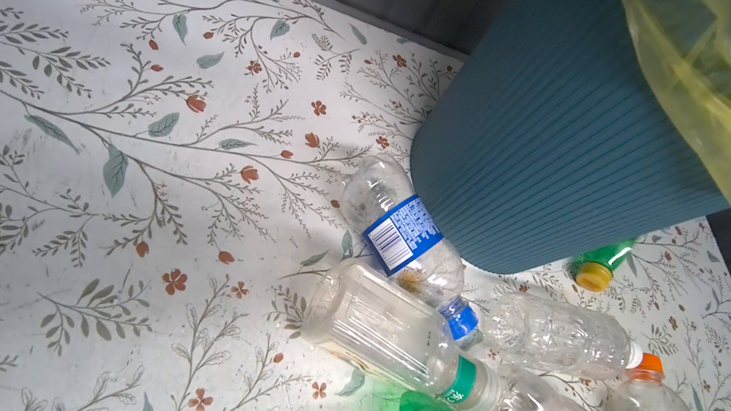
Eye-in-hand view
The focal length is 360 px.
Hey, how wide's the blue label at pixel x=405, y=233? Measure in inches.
2.1 in
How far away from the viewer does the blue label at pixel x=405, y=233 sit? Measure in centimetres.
27.9 cm
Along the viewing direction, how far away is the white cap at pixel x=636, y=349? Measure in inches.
14.0 in
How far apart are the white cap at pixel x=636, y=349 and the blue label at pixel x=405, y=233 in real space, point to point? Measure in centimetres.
27.8 cm
